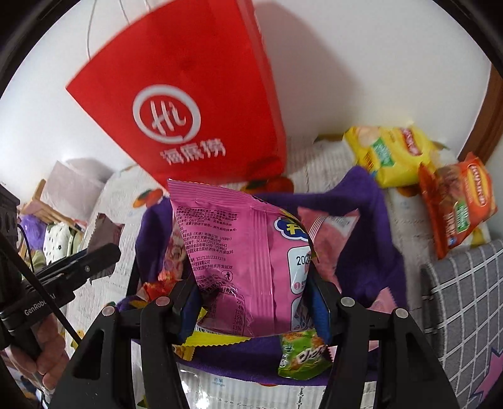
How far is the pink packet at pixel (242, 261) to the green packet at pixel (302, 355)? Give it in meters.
0.108 m
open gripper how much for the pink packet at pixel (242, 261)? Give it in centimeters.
6.3 cm
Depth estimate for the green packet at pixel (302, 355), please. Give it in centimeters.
12.6 cm
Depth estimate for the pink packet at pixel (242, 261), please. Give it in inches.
3.8 in
